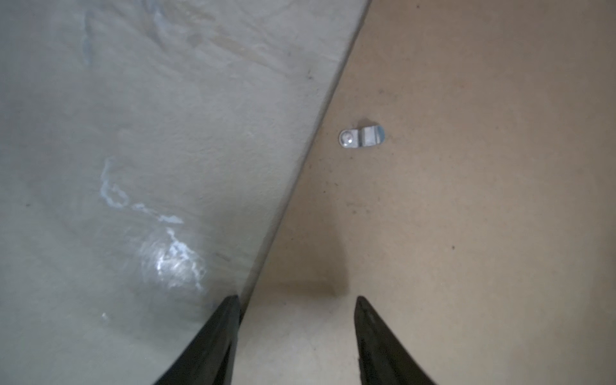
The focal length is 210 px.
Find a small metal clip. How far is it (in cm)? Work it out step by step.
Position in the image: (366, 137)
Edges: (339, 140), (384, 134)
Span in pixels = sqrt((384 - 339)^2 + (140 - 134)^2) = 45 px
Real span ≈ 2.2 cm
Distance from the camera = focal length * real span / span in pixels = 210 * 2.2 / 45 = 10.3 cm
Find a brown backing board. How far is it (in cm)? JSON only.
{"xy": [458, 222], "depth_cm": 11.3}
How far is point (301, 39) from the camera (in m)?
0.089
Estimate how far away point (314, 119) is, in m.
0.093
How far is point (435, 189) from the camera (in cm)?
10.8
